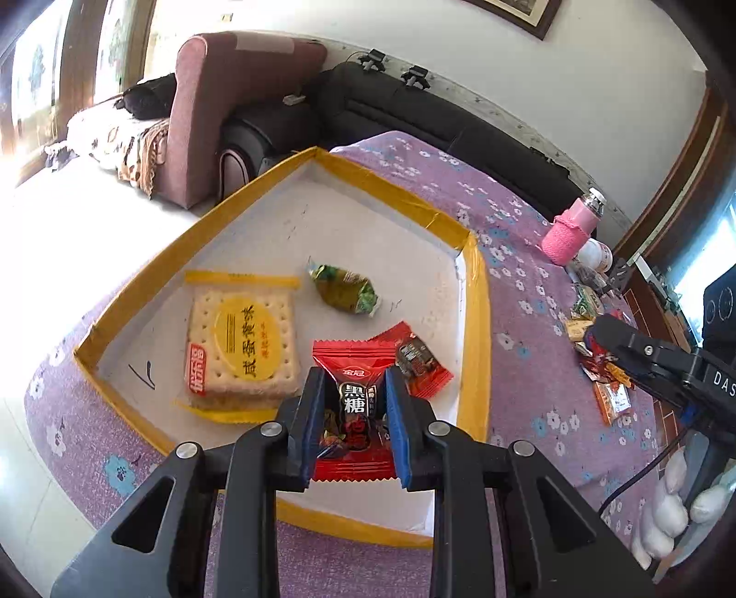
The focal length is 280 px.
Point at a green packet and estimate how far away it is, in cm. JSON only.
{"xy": [348, 291], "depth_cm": 20.1}
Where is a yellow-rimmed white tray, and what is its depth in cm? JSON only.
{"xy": [323, 206], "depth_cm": 28.9}
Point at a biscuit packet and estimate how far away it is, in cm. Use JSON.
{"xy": [241, 362], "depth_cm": 14.6}
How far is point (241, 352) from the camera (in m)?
0.15
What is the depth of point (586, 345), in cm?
29.7
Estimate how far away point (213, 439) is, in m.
0.13
